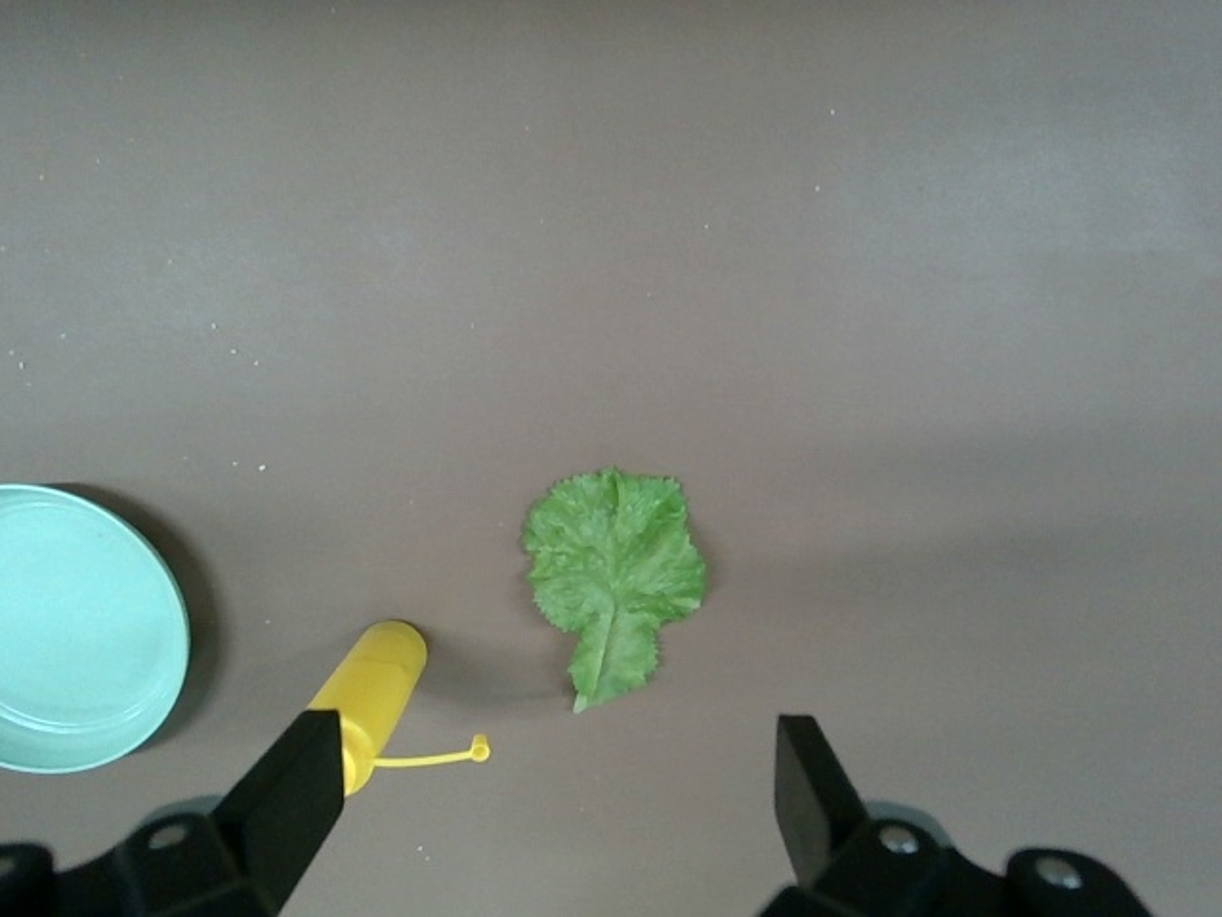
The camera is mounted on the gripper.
Prompt: If a finger tracing straight across the picture must touch the yellow squeeze bottle at (371,686) before the leaf, does it start from the right or left?
Response: left

Prompt: If this photo were flipped horizontally, which side of the leaf would the yellow squeeze bottle at (371,686) appear on, right or left?
Response: right

Prompt: If I pad the canvas so the mint-green plate at (96,639) ends up centred, which side needs the extra padding, left or right?
Response: left

